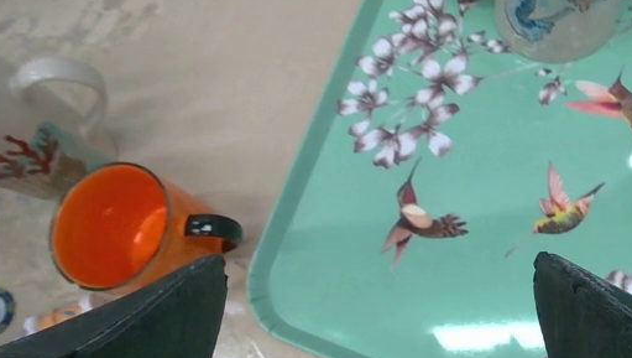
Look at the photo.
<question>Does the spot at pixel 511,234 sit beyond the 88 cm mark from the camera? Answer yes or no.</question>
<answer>No</answer>
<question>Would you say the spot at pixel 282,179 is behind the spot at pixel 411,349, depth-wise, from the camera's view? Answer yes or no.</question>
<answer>Yes</answer>
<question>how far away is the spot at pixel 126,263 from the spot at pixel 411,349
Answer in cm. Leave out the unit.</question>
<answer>22.6</answer>
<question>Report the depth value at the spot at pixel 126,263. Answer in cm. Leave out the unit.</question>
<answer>42.8</answer>
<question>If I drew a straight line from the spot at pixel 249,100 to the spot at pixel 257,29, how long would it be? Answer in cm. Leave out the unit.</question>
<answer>7.1</answer>
